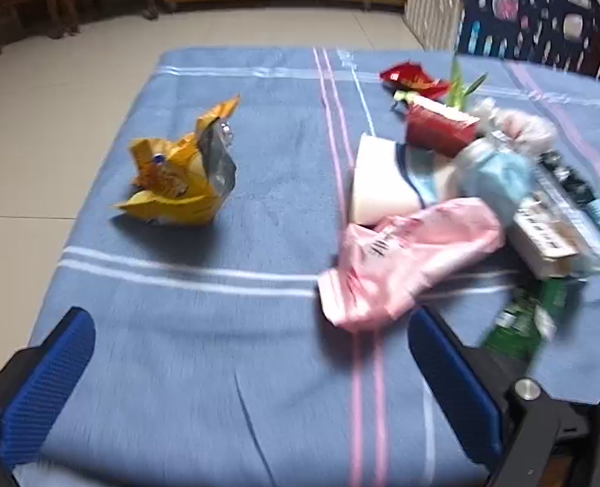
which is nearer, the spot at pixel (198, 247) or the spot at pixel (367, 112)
Should be the spot at pixel (198, 247).
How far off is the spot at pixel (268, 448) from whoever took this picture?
I'd estimate 199 mm.
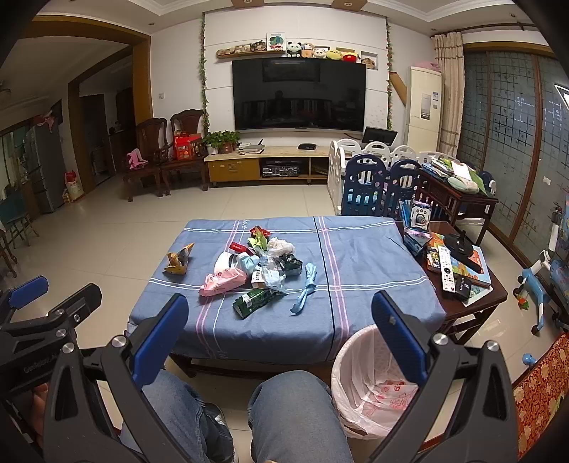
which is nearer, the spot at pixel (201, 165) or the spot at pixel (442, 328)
Should be the spot at pixel (442, 328).
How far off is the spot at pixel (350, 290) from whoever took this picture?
I'd estimate 576 mm.
